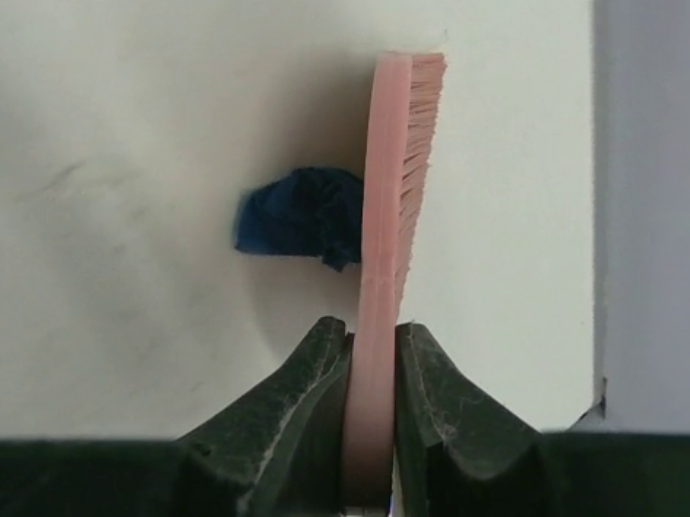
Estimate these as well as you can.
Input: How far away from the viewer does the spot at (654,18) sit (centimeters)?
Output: 30.3 centimeters.
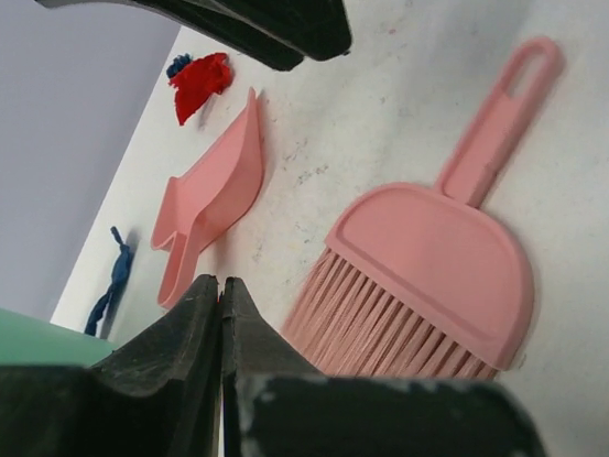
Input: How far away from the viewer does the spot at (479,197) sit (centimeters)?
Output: 23.2 centimeters.
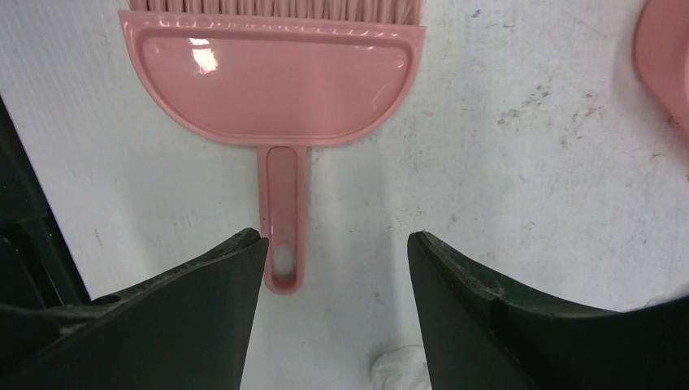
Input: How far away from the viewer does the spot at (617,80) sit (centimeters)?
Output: 17.4 centimeters.
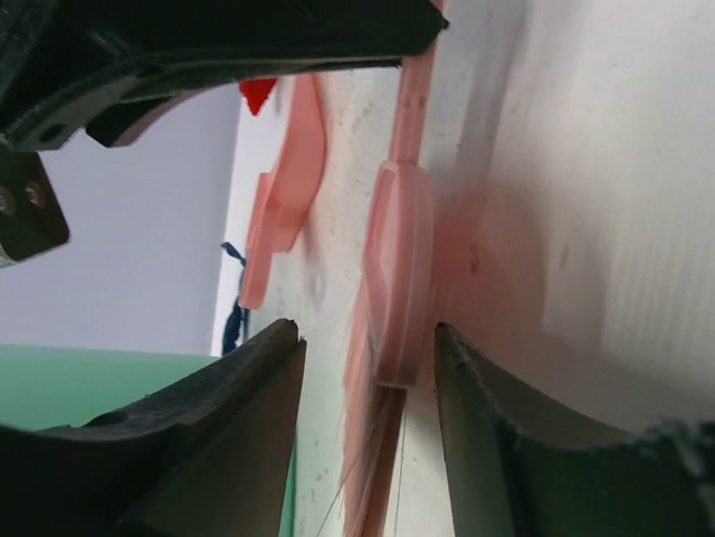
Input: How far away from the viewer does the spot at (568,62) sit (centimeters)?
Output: 14.4 centimeters.
